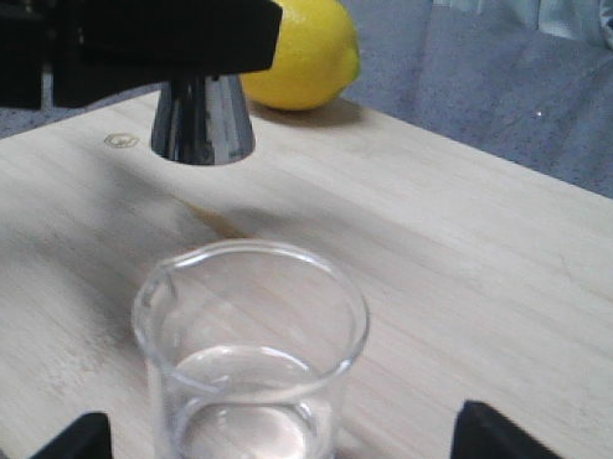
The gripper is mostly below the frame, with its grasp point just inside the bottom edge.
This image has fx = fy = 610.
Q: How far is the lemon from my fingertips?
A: Roughly 9.8 inches.
